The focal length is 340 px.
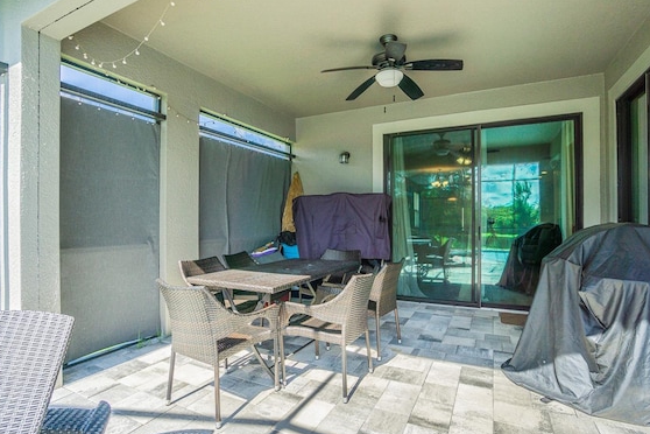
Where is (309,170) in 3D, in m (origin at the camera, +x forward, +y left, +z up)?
(5.85, 0.26, 0.78)

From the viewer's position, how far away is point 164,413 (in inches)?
85.1

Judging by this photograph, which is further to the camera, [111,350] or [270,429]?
[111,350]

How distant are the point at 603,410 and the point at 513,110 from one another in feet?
12.2

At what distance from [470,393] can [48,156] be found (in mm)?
3435

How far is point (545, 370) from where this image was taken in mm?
2328

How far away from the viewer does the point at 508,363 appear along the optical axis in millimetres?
2656

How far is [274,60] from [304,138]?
216cm

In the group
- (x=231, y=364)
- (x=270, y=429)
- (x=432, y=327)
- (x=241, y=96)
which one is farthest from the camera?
(x=241, y=96)

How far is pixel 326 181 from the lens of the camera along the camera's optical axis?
5705 mm

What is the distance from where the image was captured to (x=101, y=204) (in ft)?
10.3

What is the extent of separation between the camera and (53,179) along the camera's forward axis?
255 cm

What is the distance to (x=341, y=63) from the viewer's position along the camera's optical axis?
3860 mm

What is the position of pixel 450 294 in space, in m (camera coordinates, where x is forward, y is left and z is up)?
(4.88, -1.83, -1.13)

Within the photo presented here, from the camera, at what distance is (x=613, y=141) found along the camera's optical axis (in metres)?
3.83

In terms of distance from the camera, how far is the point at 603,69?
3948 millimetres

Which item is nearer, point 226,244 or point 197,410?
point 197,410

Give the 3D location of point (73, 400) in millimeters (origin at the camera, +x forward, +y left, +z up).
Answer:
(2325, 1679, -1231)

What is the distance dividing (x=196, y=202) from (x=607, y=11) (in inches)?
169

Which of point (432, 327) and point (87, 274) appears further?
point (432, 327)

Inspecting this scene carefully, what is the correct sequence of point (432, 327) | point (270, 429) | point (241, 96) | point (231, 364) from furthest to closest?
point (241, 96) → point (432, 327) → point (231, 364) → point (270, 429)

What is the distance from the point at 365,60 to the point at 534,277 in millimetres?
3538

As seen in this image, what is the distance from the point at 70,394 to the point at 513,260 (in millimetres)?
4877
